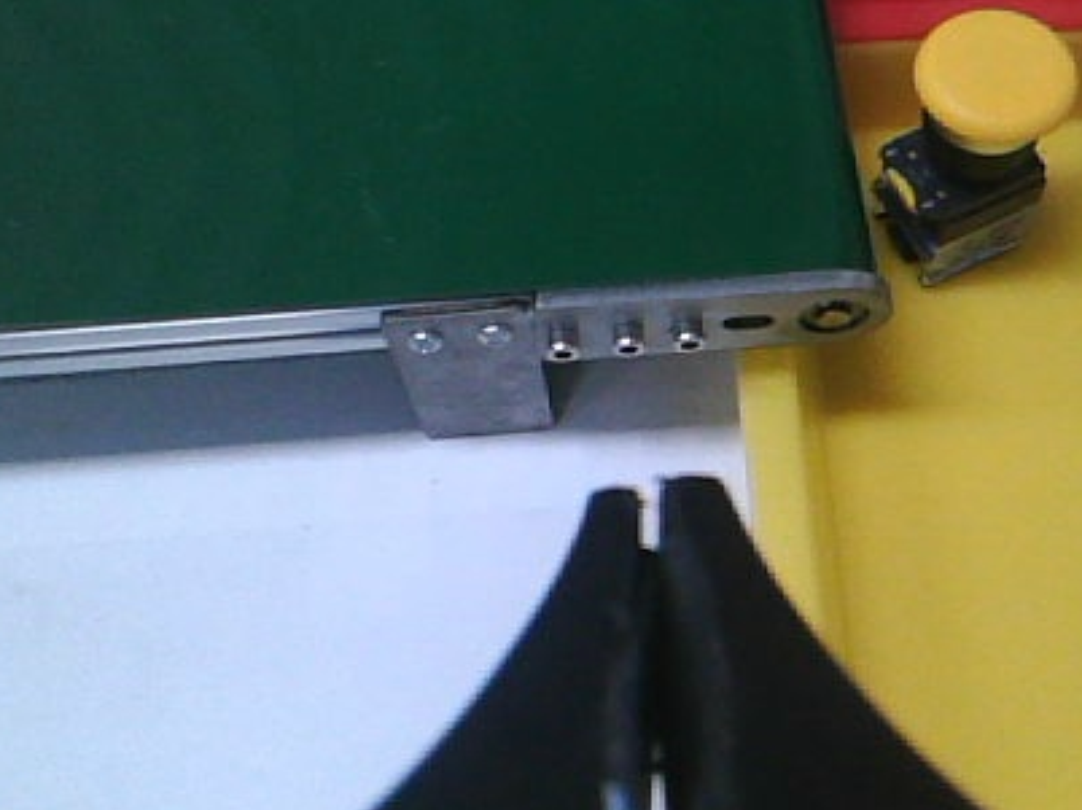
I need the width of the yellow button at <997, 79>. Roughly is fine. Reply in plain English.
4 centimetres or so.

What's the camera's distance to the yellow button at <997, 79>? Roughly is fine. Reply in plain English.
31 centimetres.

